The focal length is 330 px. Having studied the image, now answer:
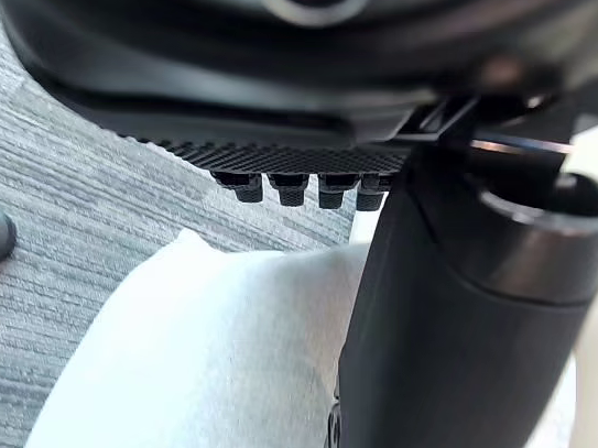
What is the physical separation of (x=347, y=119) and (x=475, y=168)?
0.021m

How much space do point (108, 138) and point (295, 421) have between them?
0.415 m

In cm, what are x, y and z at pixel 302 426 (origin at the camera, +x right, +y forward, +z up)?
(0.1, 10.9, -7.0)

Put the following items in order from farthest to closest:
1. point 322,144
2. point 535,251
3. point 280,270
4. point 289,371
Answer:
point 280,270 > point 289,371 > point 322,144 > point 535,251

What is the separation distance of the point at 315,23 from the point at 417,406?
5.9 cm

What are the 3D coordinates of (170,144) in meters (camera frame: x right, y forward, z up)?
(-0.028, 0.073, 0.017)

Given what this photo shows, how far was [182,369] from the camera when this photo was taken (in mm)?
145

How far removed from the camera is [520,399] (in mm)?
46

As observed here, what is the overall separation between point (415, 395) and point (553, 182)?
3.9 centimetres

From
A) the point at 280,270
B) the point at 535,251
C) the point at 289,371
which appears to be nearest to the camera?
the point at 535,251

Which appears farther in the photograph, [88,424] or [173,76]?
[88,424]

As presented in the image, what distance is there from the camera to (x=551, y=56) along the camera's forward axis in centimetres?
4.4

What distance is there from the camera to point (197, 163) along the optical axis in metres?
0.090

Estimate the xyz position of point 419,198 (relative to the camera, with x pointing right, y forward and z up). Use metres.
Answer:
(0.019, 0.052, 0.004)

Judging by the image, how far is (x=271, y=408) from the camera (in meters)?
0.115

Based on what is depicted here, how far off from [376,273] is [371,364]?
1.7 cm

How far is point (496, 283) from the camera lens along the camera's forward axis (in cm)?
4.1

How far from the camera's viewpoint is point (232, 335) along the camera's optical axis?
141 mm

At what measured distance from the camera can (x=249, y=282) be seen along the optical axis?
6.30 inches

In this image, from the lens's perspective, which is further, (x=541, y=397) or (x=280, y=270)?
(x=280, y=270)

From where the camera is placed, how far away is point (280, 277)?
155 millimetres
